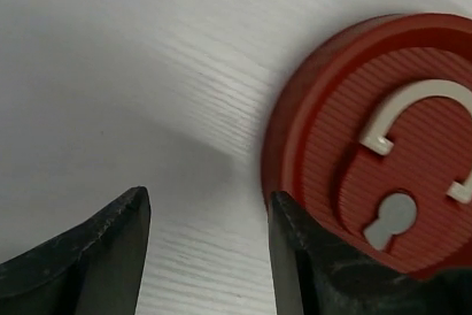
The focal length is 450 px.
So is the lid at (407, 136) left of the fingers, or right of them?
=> Right.
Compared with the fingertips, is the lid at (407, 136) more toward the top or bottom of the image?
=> Top.
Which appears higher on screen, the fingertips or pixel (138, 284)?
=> The fingertips.
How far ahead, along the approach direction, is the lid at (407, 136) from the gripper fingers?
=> 2.9 centimeters.
